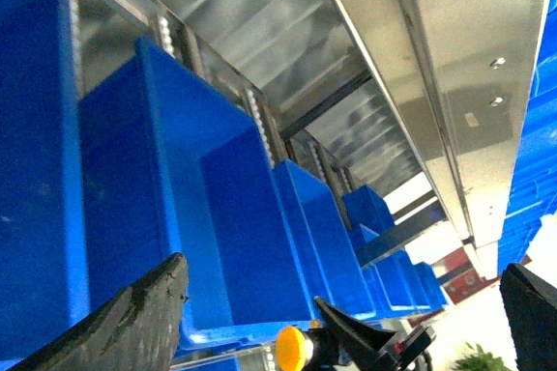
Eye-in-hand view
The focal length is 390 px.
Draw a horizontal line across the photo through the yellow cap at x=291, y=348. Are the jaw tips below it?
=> No.
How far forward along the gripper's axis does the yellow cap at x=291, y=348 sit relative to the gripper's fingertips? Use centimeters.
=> Around 14.7 cm forward.
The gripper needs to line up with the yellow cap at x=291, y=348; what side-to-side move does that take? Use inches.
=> For the yellow cap at x=291, y=348: 0.8 in to the left.
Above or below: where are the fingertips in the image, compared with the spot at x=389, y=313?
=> In the image, the fingertips are above the spot at x=389, y=313.
